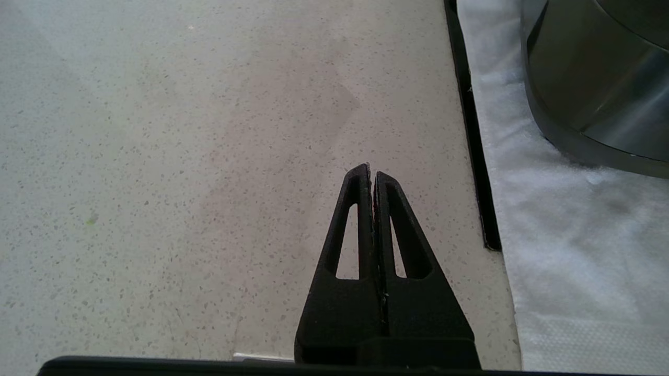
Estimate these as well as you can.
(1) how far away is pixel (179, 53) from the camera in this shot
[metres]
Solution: 0.43 metres
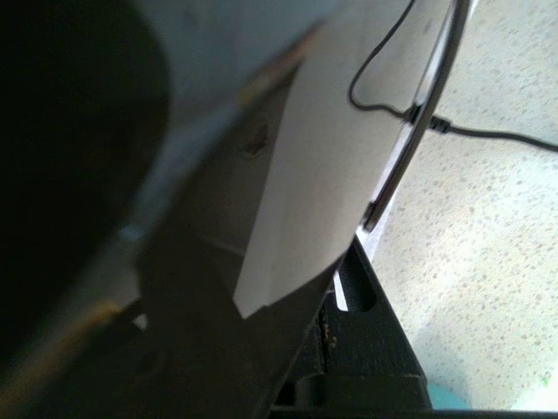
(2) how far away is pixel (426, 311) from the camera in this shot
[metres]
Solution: 0.38 metres
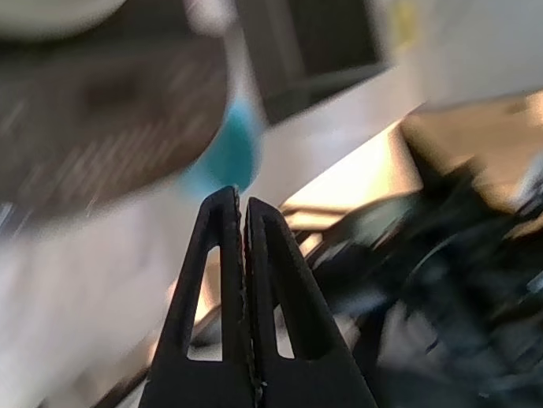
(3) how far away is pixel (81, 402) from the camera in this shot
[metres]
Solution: 0.43 metres
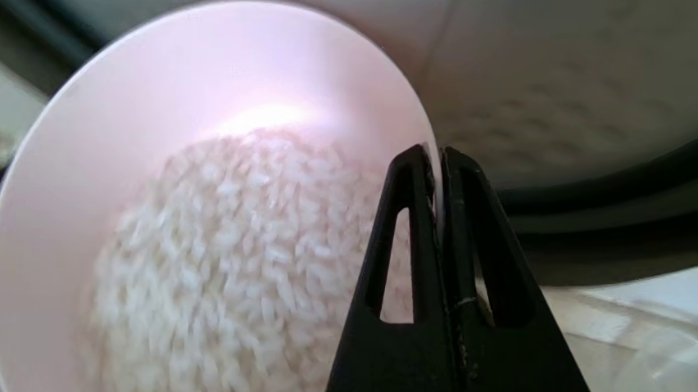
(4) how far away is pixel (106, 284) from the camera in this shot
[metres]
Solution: 0.19 metres
